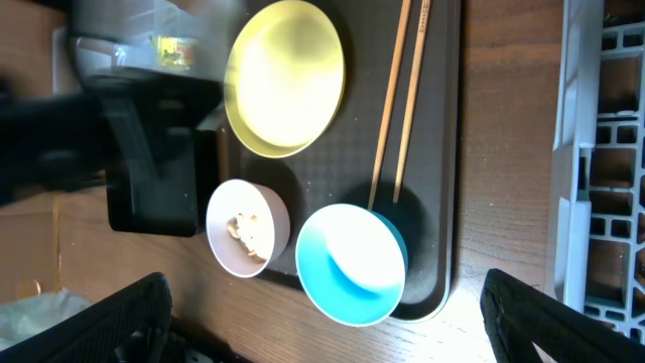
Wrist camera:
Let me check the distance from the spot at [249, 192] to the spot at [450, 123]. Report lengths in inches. 9.8
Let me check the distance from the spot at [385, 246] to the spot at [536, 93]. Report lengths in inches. 7.5
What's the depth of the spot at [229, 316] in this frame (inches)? 19.0
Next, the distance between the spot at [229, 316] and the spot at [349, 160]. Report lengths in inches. 11.9
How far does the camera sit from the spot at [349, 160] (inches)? 14.2
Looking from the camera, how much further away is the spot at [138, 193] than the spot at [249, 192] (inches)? 7.3
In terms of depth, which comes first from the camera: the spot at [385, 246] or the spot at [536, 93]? spot at [536, 93]
